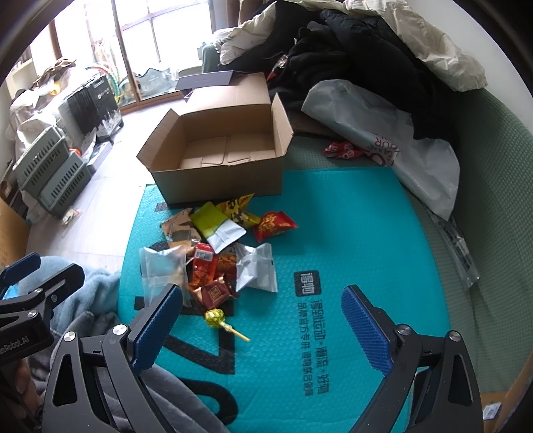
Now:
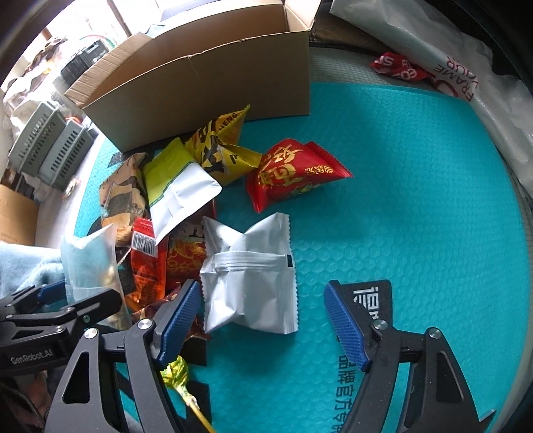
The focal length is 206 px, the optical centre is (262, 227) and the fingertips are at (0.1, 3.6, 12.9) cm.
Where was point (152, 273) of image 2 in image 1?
[206, 269]
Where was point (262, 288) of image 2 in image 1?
[263, 269]
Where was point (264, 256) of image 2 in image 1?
[263, 258]
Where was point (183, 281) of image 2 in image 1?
[223, 272]
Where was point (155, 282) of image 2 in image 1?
[207, 274]
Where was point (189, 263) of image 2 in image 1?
[228, 263]
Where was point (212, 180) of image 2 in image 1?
[241, 228]
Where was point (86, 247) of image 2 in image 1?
[165, 255]
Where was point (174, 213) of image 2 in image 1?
[224, 240]
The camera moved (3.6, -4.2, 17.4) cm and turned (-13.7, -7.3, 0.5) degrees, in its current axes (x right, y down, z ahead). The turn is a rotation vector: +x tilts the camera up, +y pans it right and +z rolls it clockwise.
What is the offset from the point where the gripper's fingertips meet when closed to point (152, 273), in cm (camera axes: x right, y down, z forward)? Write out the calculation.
In image 1: (206, 269)
Lens distortion: too large to triangulate
Depth by eye ≈ 13.0 cm
Right of the camera ≈ -7.9 cm
Down from the camera ≈ 3.3 cm
From the fingertips = (right, down, depth) - fingertips = (-7.9, 3.3, 13.0) - (0.1, 3.6, 12.9) = (-8.0, -0.3, 0.1) cm
Between the fingers? no
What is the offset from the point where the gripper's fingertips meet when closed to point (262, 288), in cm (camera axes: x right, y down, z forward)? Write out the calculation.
In image 1: (263, 269)
Lens distortion: small
With the camera's turn undone = (263, 269) rotated by (13.7, 7.3, -0.5) degrees = (289, 219)
Parallax in y = 219 - 288 = -69 px
Pixels from centre = 219 - 227 = -8 px
Depth = (focal length · move down - pixels from centre · move ahead) / parallax = (206 · (-4.2) - (-8) · 17.4) / (-69) = (-865.2 - (-139.2)) / (-69) = -726 / (-69) = 10.5 cm
Right of the camera = (x - centre x) · depth / focal length = (262 - 262) · 10.5 / 206 = 0.0 cm
Down from the camera = (y - centre y) · depth / focal length = (288 - 227) · 10.5 / 206 = 3.1 cm
From the fingertips = (right, down, depth) - fingertips = (0.0, 3.1, 10.5) - (0.1, 3.6, 12.9) = (-0.1, -0.5, -2.4) cm
Between the fingers? maybe
